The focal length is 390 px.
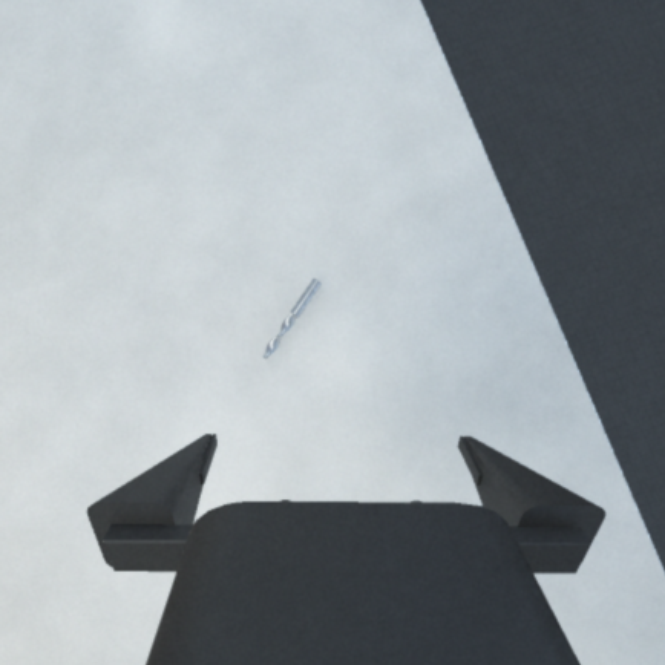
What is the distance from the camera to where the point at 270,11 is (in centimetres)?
32.6

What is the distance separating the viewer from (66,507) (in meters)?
0.279

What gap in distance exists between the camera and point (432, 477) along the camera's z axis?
0.269 meters

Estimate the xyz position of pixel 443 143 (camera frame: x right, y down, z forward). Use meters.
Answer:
(0.083, -0.141, 0.303)

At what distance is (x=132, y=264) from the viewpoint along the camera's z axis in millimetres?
303

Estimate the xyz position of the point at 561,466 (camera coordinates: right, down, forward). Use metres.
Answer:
(0.156, 0.092, 0.266)

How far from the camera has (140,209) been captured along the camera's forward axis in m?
0.309

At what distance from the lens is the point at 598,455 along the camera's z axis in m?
0.266

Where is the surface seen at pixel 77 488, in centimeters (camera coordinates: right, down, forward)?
(-19.4, 11.9, 28.1)

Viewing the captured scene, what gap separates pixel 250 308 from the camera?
0.961 feet

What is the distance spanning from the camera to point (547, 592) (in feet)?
0.837

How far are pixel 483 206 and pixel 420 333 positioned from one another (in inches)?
4.13

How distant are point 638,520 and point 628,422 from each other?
1084 mm

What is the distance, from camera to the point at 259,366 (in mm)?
286
